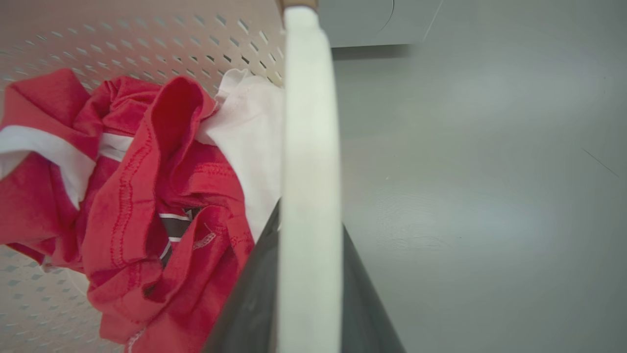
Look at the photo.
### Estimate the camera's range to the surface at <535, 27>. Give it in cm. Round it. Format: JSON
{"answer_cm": 26}

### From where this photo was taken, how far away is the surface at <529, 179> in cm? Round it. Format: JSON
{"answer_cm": 23}

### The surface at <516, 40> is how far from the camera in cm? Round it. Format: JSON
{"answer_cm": 25}

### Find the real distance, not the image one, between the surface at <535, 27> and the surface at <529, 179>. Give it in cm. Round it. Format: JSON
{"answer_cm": 18}

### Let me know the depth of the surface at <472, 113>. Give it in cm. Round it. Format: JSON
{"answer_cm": 24}

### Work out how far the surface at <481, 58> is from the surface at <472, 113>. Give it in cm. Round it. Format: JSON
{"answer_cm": 6}

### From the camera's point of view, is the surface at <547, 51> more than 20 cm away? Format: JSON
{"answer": true}

